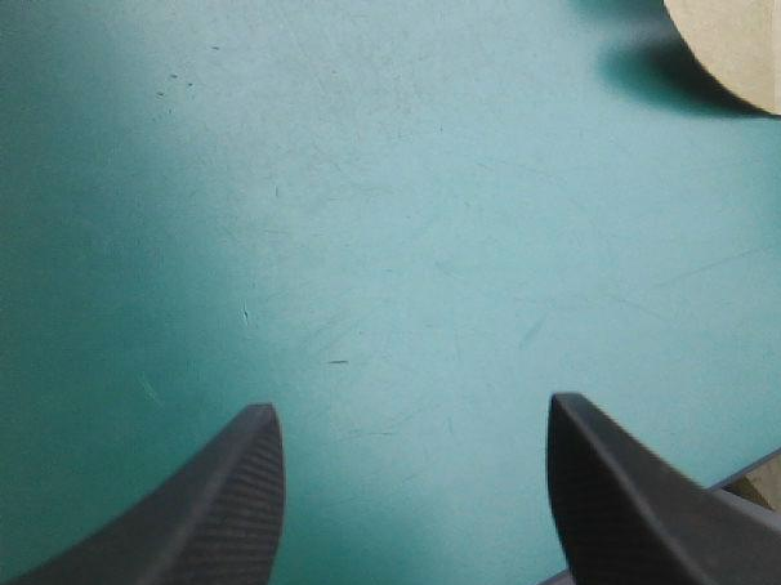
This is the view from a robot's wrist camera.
Give the straight-line distance between the box at x=761, y=50 and the tool tip. Answer: Distance is 0.345 metres.
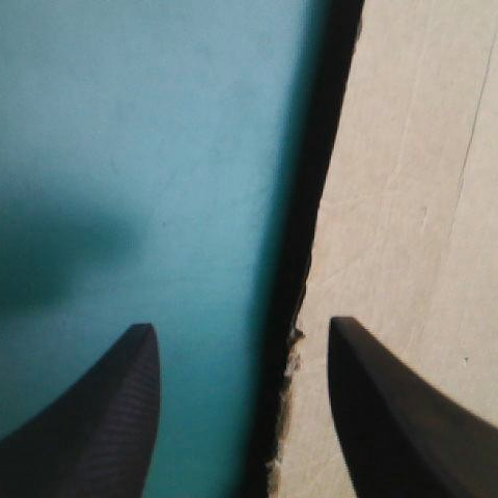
Give the straight-line distance between the board at x=439, y=208 and the tool tip. Answer: Distance is 0.146 metres.
